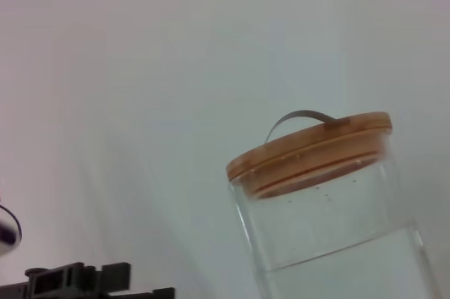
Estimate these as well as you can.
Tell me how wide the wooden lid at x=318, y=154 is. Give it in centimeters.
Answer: Maybe 4.2 cm.
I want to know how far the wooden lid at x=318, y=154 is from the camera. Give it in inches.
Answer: 15.0 in, roughly.
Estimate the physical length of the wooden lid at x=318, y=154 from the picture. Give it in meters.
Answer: close to 0.126 m
